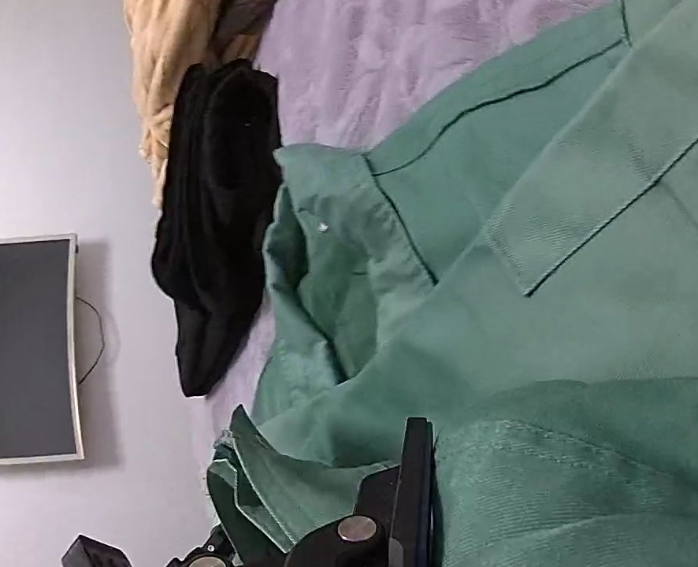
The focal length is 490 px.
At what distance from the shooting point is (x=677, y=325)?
0.299 feet

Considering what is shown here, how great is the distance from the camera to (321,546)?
2.87 inches

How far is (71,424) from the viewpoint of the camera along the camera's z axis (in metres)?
1.304

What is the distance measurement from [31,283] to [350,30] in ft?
5.104

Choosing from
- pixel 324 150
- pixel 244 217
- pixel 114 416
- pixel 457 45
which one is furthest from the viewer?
pixel 114 416

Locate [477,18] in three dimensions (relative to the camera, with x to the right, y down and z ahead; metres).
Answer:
(0.047, -0.108, 0.171)

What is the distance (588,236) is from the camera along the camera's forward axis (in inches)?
4.21

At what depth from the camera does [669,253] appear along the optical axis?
0.092 metres

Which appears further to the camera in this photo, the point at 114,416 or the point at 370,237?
the point at 114,416

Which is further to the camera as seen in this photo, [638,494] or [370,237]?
[370,237]

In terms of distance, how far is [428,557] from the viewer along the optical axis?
7.2cm

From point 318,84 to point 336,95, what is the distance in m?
0.037

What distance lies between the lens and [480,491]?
0.270 feet

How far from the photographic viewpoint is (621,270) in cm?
10.4

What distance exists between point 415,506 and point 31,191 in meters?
1.920

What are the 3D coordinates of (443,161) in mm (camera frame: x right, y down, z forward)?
(33, -44, 169)

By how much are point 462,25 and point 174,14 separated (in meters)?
0.411

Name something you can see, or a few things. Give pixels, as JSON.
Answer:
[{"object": "wall screen", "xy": [23, 350]}]
